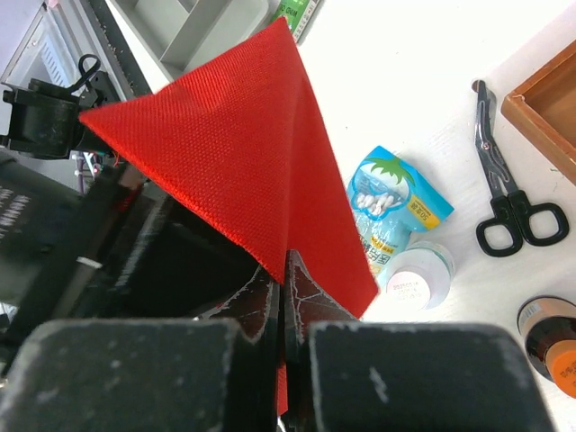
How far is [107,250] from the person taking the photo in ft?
0.450

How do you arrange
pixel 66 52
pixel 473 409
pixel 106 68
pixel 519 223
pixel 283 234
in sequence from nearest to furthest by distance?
pixel 473 409 → pixel 283 234 → pixel 519 223 → pixel 106 68 → pixel 66 52

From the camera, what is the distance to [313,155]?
15.5 centimetres

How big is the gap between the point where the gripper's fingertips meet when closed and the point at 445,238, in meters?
0.212

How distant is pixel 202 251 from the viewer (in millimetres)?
137

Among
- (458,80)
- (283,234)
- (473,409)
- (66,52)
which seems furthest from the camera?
(66,52)

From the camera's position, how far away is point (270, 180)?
11.8 cm

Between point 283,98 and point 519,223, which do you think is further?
point 519,223

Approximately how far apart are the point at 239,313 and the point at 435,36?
1.055ft

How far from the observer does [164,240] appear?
0.411 feet

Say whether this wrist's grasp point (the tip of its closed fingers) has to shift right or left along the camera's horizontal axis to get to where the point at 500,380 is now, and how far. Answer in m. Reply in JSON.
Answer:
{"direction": "right", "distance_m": 0.021}

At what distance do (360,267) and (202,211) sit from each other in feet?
0.380

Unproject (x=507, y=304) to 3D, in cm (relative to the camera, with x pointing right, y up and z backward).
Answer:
(18.0, -7.2, -28.6)

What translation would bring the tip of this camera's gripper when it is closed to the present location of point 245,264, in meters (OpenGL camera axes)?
(-0.017, -0.003, -0.002)

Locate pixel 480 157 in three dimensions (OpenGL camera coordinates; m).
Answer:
(0.160, 0.050, -0.291)

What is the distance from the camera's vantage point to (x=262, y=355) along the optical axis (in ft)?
0.149

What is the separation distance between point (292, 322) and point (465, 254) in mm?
271

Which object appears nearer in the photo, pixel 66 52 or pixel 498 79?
pixel 498 79

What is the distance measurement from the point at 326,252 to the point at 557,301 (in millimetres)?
211

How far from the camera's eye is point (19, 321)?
12.1 centimetres

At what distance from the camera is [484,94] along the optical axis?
287 mm

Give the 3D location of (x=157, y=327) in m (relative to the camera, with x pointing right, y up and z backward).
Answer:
(-0.013, -0.011, -0.034)

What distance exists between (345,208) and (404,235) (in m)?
0.154

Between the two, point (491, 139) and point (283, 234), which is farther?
point (491, 139)

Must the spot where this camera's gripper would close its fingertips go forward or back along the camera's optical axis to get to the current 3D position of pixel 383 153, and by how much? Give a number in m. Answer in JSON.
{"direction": "forward", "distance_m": 0.176}

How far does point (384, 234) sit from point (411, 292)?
0.295ft

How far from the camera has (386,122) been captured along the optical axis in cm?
32.9
